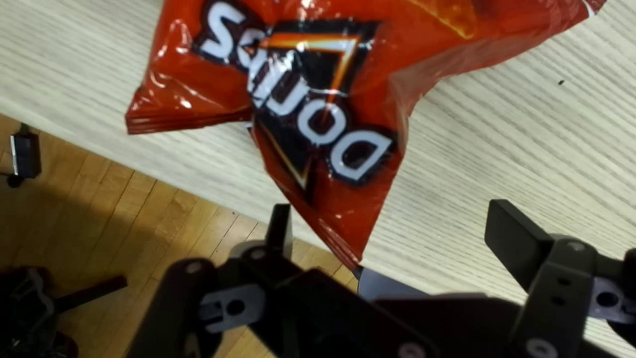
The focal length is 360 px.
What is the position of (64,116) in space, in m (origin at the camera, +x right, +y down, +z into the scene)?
(-0.118, -0.027, 0.167)

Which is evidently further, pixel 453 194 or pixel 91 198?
pixel 91 198

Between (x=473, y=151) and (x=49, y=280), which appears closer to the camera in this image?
(x=473, y=151)

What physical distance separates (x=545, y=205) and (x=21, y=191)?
1197mm

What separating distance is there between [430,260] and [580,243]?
10.7 centimetres

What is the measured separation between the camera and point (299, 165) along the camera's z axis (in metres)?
0.129

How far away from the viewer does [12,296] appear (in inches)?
36.52

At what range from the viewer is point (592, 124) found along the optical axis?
0.600ft

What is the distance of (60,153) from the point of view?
36.53 inches

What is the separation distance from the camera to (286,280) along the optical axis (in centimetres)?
9.7

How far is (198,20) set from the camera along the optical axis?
0.112 meters

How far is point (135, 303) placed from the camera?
114.2 centimetres

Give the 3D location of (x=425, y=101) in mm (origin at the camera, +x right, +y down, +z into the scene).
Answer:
(50, -35, 173)

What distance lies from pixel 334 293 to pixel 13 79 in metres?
0.171

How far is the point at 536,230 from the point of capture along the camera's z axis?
0.407 feet

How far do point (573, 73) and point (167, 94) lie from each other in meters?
0.180

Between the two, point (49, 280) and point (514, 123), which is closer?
point (514, 123)
